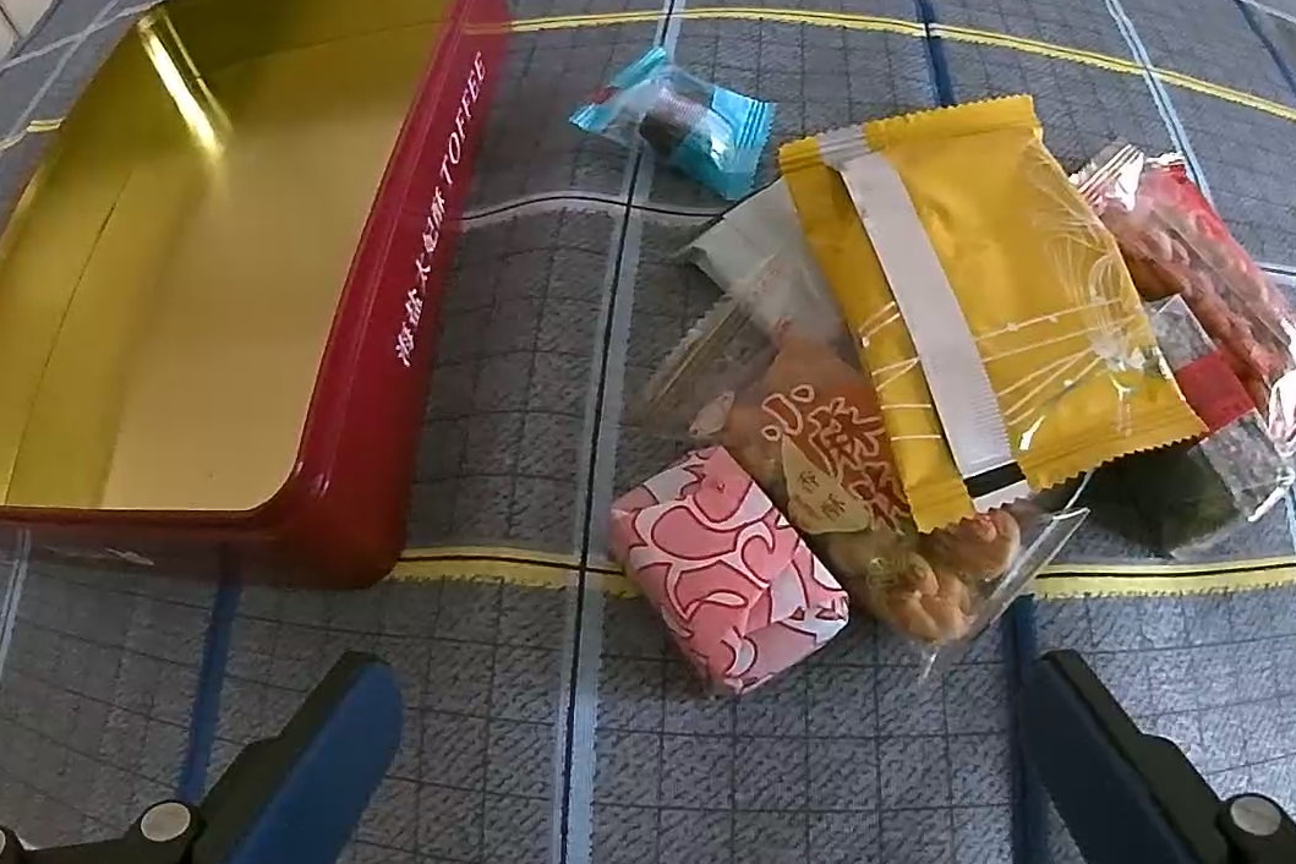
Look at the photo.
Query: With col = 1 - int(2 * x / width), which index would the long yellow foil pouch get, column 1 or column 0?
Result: column 0
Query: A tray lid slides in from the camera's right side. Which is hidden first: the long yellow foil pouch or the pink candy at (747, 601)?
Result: the long yellow foil pouch
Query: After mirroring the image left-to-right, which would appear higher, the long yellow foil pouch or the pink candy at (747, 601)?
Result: the long yellow foil pouch
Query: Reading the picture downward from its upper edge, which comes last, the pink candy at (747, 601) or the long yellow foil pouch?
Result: the pink candy
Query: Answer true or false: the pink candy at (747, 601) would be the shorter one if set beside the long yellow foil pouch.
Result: true
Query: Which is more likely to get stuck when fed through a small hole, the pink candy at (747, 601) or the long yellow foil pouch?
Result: the long yellow foil pouch
